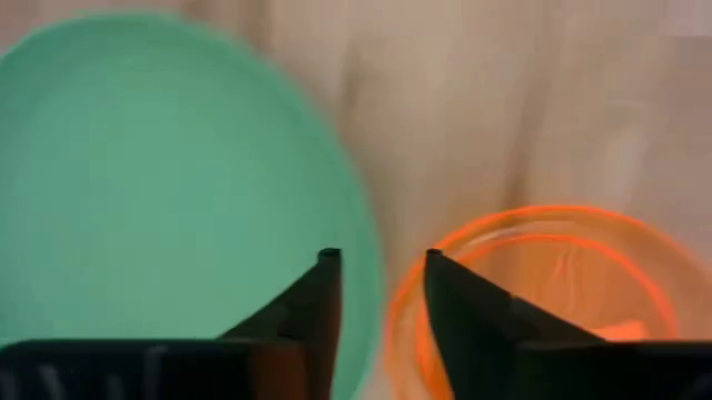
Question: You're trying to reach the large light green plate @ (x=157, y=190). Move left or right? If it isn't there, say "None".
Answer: Looks like left.

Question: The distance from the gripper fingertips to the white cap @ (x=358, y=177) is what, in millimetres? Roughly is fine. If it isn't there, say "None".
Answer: None

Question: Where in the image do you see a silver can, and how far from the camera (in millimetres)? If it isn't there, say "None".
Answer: None

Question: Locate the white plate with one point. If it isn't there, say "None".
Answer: None

